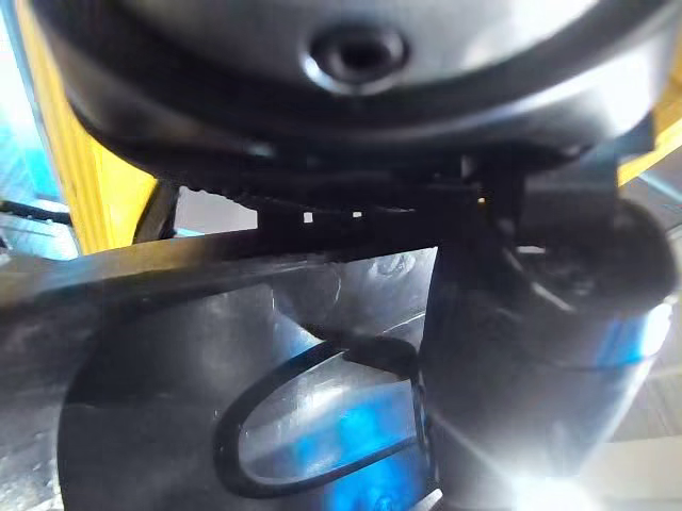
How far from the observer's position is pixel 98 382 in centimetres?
6.6

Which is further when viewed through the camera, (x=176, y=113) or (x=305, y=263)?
(x=305, y=263)

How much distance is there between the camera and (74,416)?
6.5 cm

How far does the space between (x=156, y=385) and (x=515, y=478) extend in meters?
0.077

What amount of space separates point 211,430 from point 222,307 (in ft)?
0.100

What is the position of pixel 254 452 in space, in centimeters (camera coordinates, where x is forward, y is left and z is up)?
(8.3, 2.6, -4.7)

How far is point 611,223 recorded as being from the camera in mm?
46

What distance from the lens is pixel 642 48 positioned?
0.034 metres

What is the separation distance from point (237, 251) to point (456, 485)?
3.05 inches

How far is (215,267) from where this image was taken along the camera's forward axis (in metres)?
0.073

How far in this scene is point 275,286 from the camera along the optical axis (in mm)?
78

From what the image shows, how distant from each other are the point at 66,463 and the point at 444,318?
0.083 meters

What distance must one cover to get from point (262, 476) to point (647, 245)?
9.8 centimetres

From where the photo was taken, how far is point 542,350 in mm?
50

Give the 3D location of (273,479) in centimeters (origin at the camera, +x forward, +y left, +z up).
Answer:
(8.8, 2.2, -5.6)

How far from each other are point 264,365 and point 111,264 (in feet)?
0.136

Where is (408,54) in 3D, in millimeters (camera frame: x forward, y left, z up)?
(40, -7, 28)

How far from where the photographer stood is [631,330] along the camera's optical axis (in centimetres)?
4.2

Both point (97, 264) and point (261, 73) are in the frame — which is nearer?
point (261, 73)

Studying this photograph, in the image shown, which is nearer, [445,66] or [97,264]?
[445,66]

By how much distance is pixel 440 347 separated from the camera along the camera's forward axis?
0.068 meters
